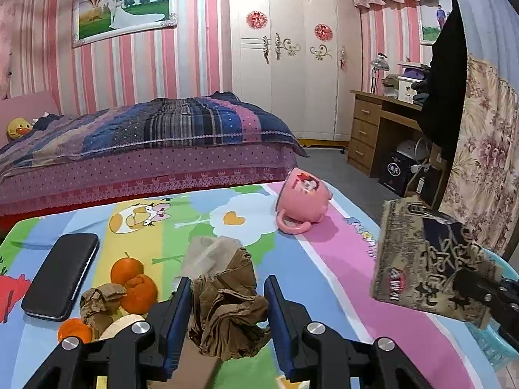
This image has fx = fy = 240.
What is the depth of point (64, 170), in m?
0.935
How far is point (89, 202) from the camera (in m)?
1.039
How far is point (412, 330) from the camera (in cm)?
18.8
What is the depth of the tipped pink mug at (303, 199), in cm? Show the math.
True span ≈ 9.5 cm
Edges: (288, 234), (314, 176)
Span in the image = √((314 − 288)² + (234 − 176)²) = 64 px
Distance = focal length × true span / span in the image = 240 × 9.5 / 64 = 35.6 cm
